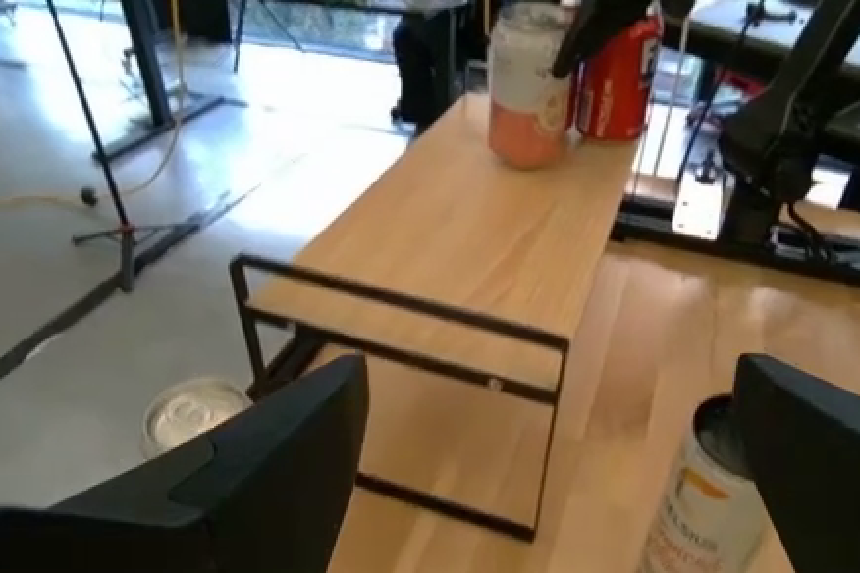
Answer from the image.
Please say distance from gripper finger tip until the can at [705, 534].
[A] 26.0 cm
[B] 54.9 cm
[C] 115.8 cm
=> A
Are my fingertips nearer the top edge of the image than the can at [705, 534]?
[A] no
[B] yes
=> B
